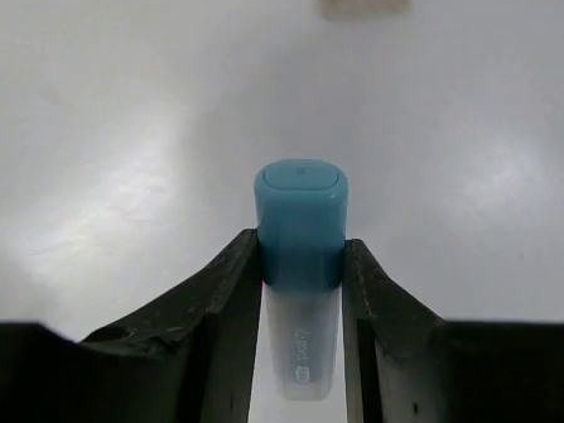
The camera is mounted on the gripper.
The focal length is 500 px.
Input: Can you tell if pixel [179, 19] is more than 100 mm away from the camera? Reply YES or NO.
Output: YES
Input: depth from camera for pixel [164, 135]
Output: 318 mm
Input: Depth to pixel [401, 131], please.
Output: 335 mm
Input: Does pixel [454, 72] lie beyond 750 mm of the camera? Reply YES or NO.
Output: NO
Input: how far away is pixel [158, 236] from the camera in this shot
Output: 326 mm
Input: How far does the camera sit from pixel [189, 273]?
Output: 332 mm
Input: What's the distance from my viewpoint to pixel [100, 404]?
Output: 50 mm
